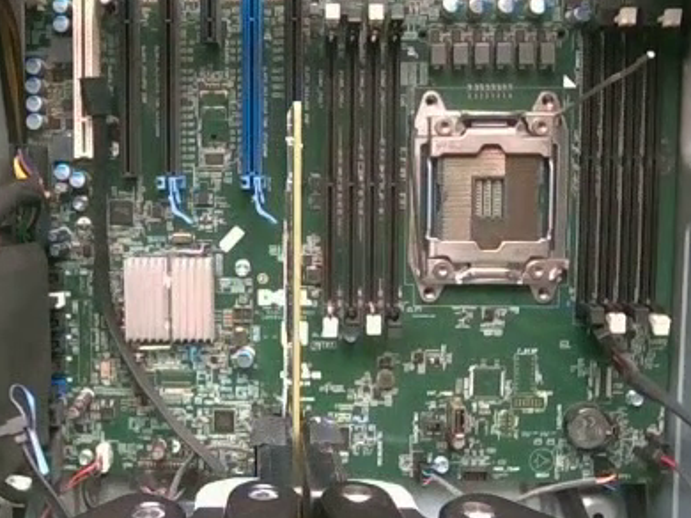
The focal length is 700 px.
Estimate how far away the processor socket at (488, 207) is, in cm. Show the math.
Actual span ≈ 8.4 cm
Opposite edges: (488, 283), (490, 111)
Span in the image = √((490 − 488)² + (283 − 111)²) = 172 px
Depth = focal length × actual span / span in the image = 700 × 8.4 / 172 = 34.2 cm
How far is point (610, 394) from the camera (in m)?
0.346
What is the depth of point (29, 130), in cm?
35.4
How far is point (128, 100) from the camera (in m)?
0.345
